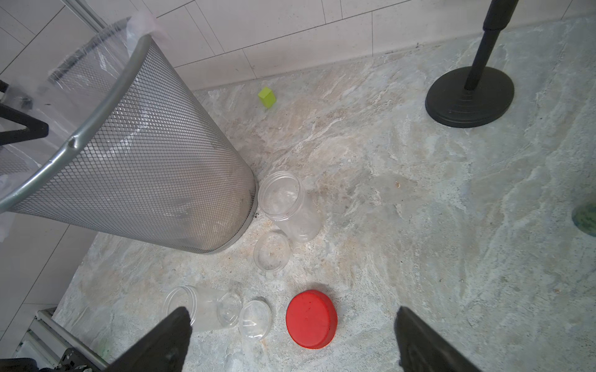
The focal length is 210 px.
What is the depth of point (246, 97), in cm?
60.3
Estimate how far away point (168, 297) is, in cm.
42.4
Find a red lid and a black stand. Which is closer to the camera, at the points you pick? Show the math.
Red lid: pixel (311, 315), depth ≈ 29.0 cm
Black stand: pixel (470, 95), depth ≈ 33.8 cm
Depths: 29.0 < 33.8
Answer: red lid
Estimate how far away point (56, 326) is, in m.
0.510
